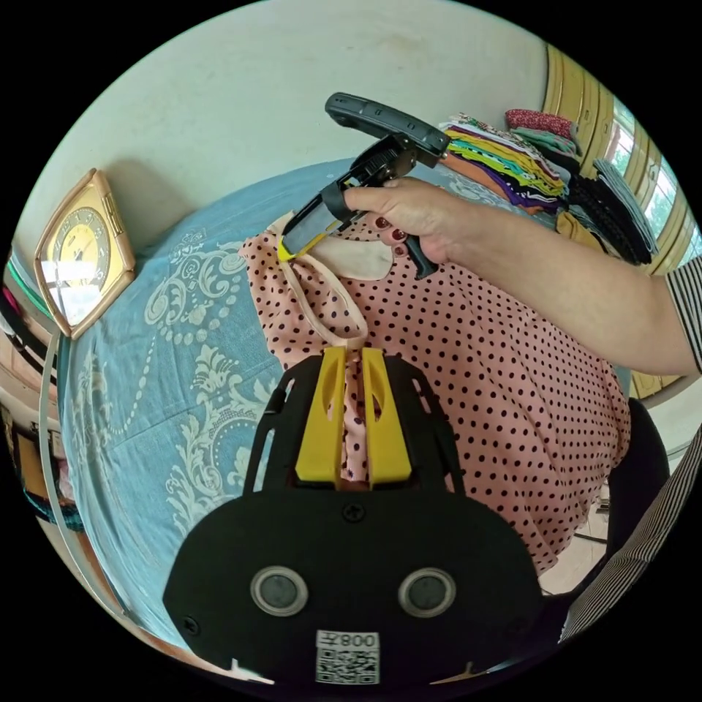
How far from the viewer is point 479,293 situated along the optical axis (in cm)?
27.6

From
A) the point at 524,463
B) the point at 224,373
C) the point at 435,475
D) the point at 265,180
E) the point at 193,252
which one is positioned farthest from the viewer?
the point at 265,180

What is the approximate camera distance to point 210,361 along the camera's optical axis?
24.5cm

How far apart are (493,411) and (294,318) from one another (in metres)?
0.26

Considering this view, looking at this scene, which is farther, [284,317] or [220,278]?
[220,278]

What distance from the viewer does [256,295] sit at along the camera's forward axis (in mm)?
265

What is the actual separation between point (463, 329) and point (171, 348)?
0.44 m

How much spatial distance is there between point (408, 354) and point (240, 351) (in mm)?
215

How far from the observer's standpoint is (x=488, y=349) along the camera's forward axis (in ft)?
0.77

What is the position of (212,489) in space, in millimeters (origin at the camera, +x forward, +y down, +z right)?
(181, 159, -169)

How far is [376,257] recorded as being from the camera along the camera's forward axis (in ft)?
0.98

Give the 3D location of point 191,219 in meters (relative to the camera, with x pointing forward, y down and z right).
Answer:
(0.404, -0.406, -0.476)

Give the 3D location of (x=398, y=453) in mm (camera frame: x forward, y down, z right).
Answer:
(68, 35, 16)

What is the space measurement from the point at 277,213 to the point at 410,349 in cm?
40.7

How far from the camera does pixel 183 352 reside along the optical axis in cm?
25.1

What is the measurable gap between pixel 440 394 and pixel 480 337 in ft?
0.34

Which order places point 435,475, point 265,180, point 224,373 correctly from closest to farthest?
1. point 435,475
2. point 224,373
3. point 265,180

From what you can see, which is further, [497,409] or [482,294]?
[482,294]

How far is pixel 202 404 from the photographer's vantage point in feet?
0.73

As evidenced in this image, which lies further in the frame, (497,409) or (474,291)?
(474,291)

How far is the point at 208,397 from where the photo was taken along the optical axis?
0.23 m

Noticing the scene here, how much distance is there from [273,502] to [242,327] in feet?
0.88

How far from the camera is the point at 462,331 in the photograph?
0.24 meters
